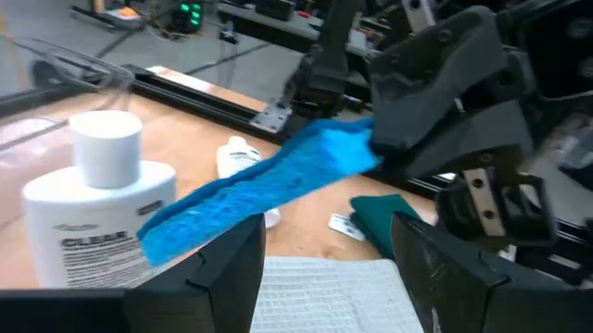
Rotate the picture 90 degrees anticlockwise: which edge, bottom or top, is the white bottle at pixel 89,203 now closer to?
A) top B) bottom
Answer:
B
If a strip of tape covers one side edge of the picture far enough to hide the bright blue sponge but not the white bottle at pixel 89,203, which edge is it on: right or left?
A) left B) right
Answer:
B
